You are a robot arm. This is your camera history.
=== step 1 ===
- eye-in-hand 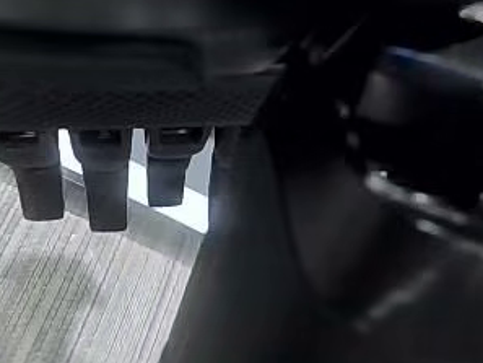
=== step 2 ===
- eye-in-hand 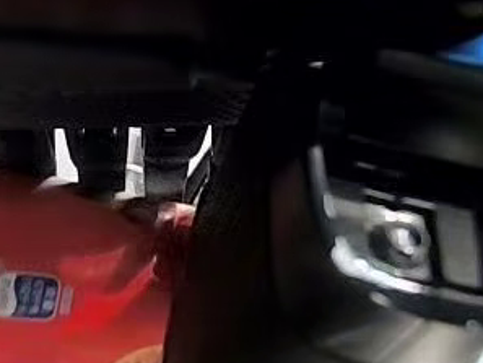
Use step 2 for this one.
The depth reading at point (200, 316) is 7 centimetres.
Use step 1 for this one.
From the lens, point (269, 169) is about 6 centimetres away.
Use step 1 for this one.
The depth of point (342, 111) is 6 centimetres.
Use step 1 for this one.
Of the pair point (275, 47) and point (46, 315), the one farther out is point (46, 315).
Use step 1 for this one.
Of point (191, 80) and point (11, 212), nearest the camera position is point (191, 80).
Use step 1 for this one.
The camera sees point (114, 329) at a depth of 58 centimetres.
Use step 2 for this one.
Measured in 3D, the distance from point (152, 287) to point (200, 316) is 6 centimetres.
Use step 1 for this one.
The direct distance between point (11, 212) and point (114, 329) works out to 19 centimetres.
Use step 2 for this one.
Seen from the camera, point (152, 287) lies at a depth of 13 centimetres.
